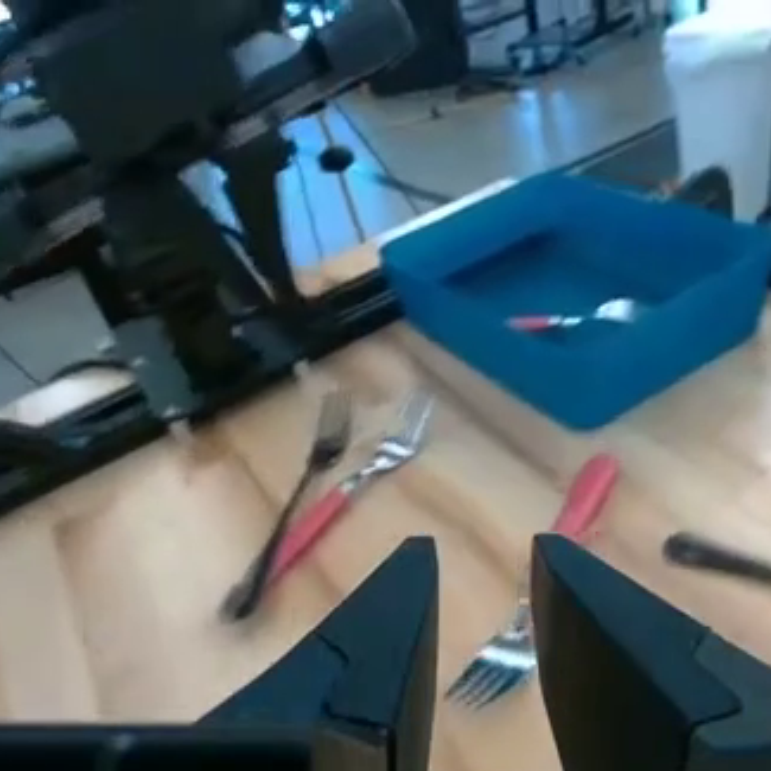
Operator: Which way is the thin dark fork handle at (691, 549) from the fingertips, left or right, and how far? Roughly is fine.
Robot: Right: 13 cm
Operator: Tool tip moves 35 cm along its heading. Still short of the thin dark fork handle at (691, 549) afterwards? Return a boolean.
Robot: False
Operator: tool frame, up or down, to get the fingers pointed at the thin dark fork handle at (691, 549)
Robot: Down
